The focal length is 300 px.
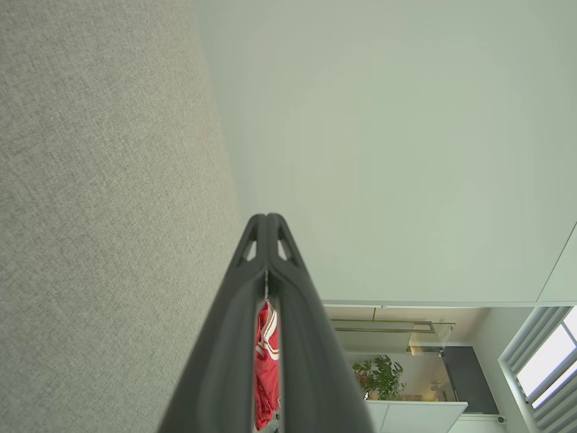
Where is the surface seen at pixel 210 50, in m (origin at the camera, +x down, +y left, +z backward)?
(-0.356, 0.163, -0.593)

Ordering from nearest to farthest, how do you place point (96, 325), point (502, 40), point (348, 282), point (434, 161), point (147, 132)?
point (96, 325)
point (147, 132)
point (502, 40)
point (434, 161)
point (348, 282)

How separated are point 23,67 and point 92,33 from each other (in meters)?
0.053

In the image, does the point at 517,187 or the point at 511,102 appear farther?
the point at 517,187

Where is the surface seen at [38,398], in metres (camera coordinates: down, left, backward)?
(0.090, 0.122, -0.129)

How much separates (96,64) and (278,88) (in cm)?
53.8

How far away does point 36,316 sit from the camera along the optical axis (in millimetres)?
125

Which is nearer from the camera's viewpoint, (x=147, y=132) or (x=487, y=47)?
(x=147, y=132)

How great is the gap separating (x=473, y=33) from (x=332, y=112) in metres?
0.291

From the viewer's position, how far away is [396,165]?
0.725 metres

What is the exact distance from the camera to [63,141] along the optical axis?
0.434 ft

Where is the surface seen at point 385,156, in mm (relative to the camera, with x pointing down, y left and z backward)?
(-147, -233, -714)

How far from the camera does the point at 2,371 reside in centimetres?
11.2

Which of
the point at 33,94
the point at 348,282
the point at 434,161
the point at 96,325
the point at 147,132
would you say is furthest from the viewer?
the point at 348,282

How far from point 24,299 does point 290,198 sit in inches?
27.47

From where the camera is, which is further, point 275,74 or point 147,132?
point 275,74

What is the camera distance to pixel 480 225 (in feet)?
2.579

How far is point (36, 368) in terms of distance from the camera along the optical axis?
12.7 cm

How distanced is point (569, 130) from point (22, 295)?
90.8 centimetres

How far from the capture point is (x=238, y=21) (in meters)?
0.564

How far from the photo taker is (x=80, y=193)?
14.4 cm

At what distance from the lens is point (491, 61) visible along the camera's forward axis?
57.4 centimetres

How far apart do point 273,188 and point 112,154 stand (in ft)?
2.039
